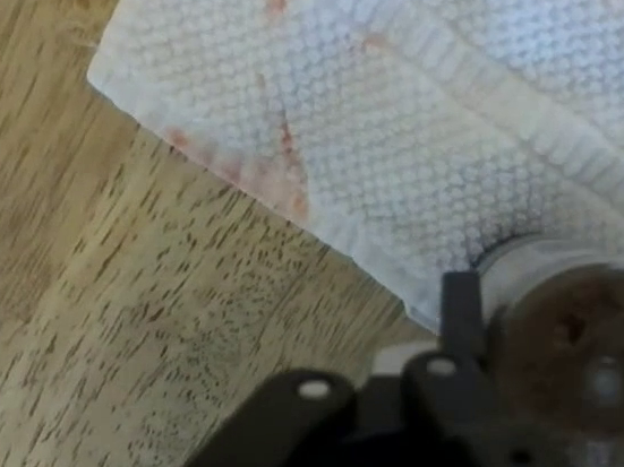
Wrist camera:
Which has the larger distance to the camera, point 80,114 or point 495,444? point 80,114
